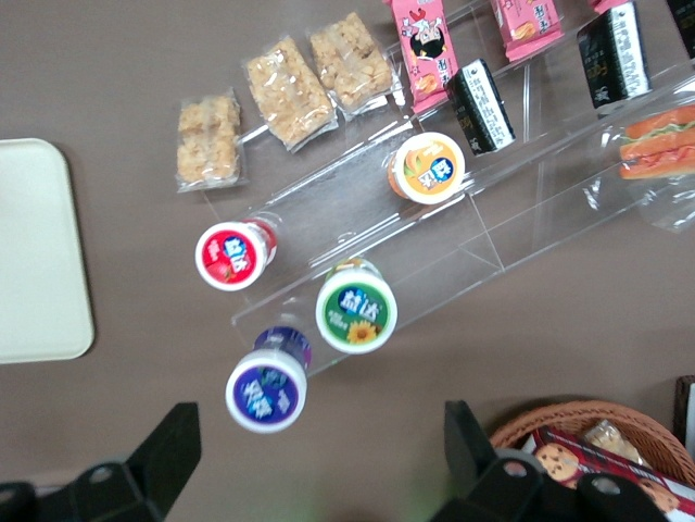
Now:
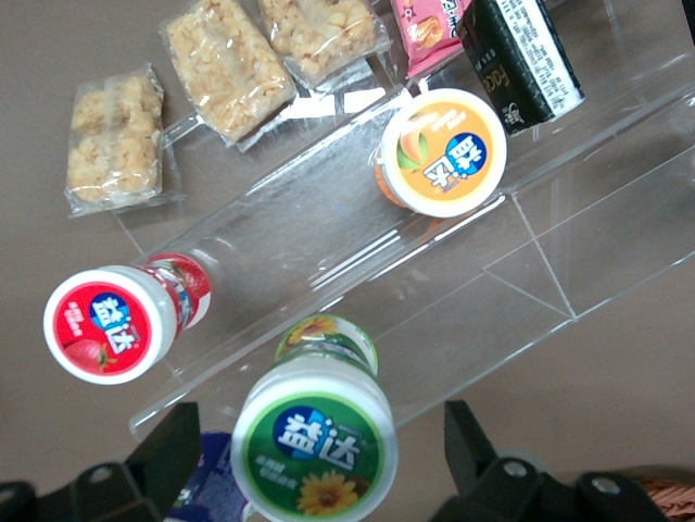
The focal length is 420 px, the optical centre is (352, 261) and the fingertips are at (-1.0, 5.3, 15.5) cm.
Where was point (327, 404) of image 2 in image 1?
[365, 286]
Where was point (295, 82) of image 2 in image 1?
[335, 108]
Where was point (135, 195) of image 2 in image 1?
[222, 179]
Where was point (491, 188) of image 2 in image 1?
[455, 189]
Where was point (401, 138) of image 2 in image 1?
[406, 158]
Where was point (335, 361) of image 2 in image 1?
[366, 272]
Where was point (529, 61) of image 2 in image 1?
[483, 116]
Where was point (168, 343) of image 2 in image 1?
[262, 269]
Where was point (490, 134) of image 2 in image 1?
[456, 159]
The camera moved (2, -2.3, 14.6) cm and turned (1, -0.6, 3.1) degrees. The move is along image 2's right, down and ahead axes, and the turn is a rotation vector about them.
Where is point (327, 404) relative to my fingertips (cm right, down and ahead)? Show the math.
Match in image 1: (365, 286)
Lens distortion: small
With the camera's turn undone = (365, 286) rotated by (-1, 0.6, -3.1) degrees = (371, 293)
Parallax in y = 293 - 404 = -111 px
Pixels from centre = 293 - 261 = 32 px
Depth = (focal length * move down - pixels from centre * move ahead) / parallax = (420 * (-2.3) - 32 * 14.6) / (-111) = (-966 - 467.2) / (-111) = -1433.2 / (-111) = 12.9 cm
Right of the camera = (x - centre x) * depth / focal length = (327 - 352) * 12.9 / 420 = -0.8 cm
Down from the camera = (y - centre y) * depth / focal length = (404 - 261) * 12.9 / 420 = 4.4 cm
From the fingertips = (right, down, depth) - fingertips = (-0.8, 4.4, 12.9) - (-1.0, 5.3, 15.5) = (0.2, -0.9, -2.6) cm
If I closed now, would that point be between the fingertips? maybe
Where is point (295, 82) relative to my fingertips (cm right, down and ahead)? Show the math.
Match in image 1: (335, 108)
Lens distortion: small
With the camera's turn undone = (335, 108) rotated by (-1, 0.6, -3.1) degrees = (331, 117)
Parallax in x = 331 - 295 = 36 px
Pixels from centre = 331 - 352 = -21 px
Depth = (focal length * move right - pixels from centre * move ahead) / parallax = (420 * 2 - (-21) * 14.6) / 36 = (840 - (-306.6)) / 36 = 1146.6 / 36 = 31.8 cm
Right of the camera = (x - centre x) * depth / focal length = (295 - 352) * 31.8 / 420 = -4.3 cm
Down from the camera = (y - centre y) * depth / focal length = (82 - 261) * 31.8 / 420 = -13.6 cm
From the fingertips = (right, down, depth) - fingertips = (-4.3, -13.6, 31.8) - (-1.0, 5.3, 15.5) = (-3.3, -18.9, 16.3) cm
If I closed now, would that point be between the fingertips? no
